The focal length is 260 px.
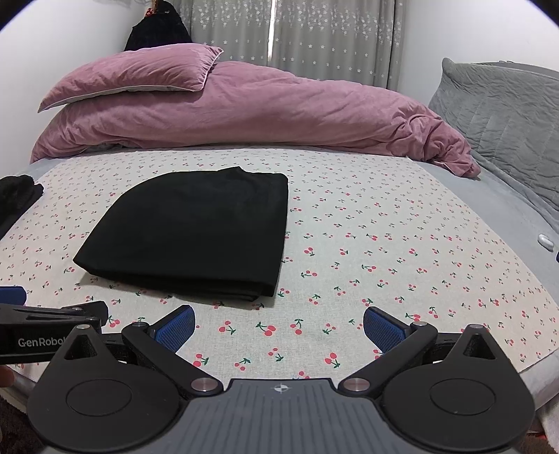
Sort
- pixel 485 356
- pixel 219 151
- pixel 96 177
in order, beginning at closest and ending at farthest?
pixel 485 356 < pixel 96 177 < pixel 219 151

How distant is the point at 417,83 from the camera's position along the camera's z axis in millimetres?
1658

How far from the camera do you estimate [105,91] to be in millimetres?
575

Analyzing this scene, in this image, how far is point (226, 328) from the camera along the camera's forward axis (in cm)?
22.3

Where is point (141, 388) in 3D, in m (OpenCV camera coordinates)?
(-0.034, 0.034, 0.051)

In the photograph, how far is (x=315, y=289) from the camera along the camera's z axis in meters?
0.27

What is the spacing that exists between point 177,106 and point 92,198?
0.38 meters

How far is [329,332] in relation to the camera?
0.23 m

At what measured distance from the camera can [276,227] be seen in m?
0.33

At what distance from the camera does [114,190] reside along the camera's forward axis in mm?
435

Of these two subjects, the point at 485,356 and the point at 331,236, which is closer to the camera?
the point at 485,356

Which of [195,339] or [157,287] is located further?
[157,287]

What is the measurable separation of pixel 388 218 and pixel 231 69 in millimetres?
710

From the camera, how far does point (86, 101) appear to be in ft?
1.96

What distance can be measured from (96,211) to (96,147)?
49.3 cm

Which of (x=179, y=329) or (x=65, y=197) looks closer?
(x=179, y=329)

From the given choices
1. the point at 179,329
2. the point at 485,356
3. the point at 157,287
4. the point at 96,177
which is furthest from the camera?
the point at 96,177

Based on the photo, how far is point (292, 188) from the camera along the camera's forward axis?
48.0 centimetres

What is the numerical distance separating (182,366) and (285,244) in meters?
0.27

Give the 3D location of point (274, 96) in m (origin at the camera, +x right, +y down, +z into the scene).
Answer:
(-0.023, -0.435, 0.663)

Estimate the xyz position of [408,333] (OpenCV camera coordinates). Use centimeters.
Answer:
(4.9, 3.3, 9.1)

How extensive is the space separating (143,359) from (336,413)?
0.06 m

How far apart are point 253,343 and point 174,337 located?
0.389 ft
